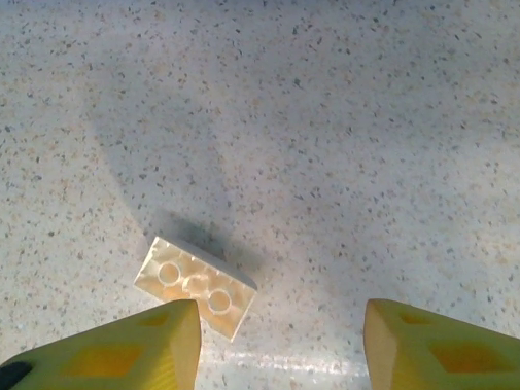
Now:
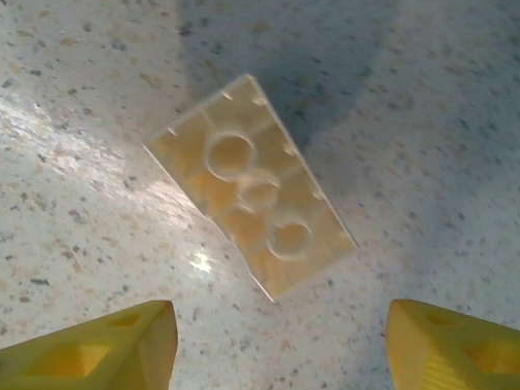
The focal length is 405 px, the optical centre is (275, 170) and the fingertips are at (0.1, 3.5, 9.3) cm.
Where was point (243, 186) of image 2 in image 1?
[183, 284]
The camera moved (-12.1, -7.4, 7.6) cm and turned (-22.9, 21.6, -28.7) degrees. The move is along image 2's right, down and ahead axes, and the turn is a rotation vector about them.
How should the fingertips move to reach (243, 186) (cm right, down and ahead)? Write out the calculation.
In image 1: (183, 284)
Lens distortion: small
Corrected for the turn = (183, 284) rotated by (22.9, -21.6, 28.7) degrees = (-7, 17)
Shift in x = -7 - 243 = -250 px
Pixels from centre = -7 - 275 = -282 px
Depth = (focal length * move right - pixels from centre * move ahead) / shift = (405 * (-12.1) - (-282) * 7.6) / (-250) = (-4900.5 - (-2143.2)) / (-250) = -2757.3 / (-250) = 11.0 cm
Right of the camera = (x - centre x) * depth / focal length = (243 - 275) * 11.0 / 405 = -0.9 cm
Down from the camera = (y - centre y) * depth / focal length = (186 - 170) * 11.0 / 405 = 0.4 cm
From the fingertips = (right, down, depth) - fingertips = (-0.9, 0.4, 11.0) - (0.1, 3.5, 9.3) = (-1.0, -3.1, 1.7) cm
Between the fingers? no
